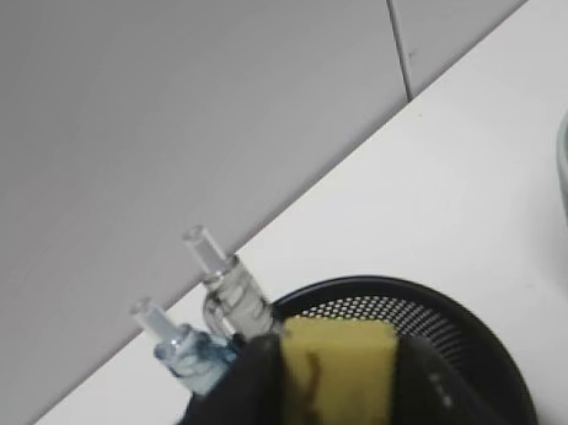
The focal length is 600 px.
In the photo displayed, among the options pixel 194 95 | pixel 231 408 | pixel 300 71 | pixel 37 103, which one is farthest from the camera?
pixel 300 71

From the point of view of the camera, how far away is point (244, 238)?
31.5cm

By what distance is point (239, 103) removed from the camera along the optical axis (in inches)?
10.94

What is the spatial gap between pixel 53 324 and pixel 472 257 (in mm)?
185

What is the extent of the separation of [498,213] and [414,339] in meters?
0.18

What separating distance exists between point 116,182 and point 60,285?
0.05m

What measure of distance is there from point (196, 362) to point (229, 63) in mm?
161

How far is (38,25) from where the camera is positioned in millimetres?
212

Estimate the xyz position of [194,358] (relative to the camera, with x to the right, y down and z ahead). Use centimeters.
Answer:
(-2.0, 3.3, 13.7)

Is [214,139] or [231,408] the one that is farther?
[214,139]

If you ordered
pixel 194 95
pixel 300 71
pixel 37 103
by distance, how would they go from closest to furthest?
1. pixel 37 103
2. pixel 194 95
3. pixel 300 71

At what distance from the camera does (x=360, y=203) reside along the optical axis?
304mm

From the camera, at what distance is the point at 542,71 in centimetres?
31.9

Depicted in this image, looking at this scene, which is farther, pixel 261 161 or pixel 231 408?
pixel 261 161

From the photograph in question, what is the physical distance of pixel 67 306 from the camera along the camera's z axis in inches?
10.64

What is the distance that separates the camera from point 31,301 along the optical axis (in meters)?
0.26

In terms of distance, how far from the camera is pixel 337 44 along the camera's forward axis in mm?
297

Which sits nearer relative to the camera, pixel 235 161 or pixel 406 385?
pixel 406 385

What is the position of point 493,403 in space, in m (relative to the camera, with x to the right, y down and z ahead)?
(0.047, 0.043, 0.134)

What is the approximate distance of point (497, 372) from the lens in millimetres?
135

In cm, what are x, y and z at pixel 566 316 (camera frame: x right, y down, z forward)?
(11.1, 4.1, 23.3)

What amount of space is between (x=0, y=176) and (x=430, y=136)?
201 mm
